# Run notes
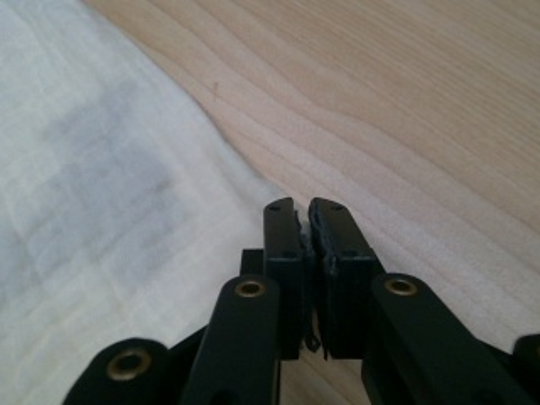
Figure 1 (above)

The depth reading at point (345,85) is 142mm.
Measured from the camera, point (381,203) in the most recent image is 120mm away.
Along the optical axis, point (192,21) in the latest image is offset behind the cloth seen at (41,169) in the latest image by 27mm.
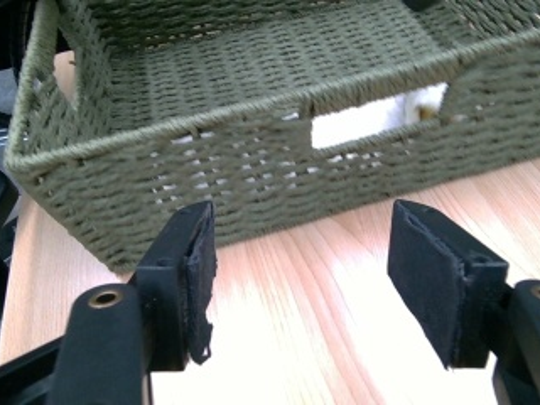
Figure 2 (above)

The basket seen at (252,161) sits 207mm from the camera.
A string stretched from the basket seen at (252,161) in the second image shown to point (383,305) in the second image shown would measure 127mm.
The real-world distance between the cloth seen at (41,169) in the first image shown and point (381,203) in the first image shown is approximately 125mm.
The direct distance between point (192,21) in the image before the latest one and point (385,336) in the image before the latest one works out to 156mm.
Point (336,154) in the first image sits 130mm from the camera.
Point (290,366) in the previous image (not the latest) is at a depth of 99mm.
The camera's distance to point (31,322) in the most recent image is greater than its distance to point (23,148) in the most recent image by 68mm.
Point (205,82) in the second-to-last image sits 149mm from the camera.
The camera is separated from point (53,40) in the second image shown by 244mm.
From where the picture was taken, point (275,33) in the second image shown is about 398mm away.
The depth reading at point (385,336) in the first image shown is 62mm.
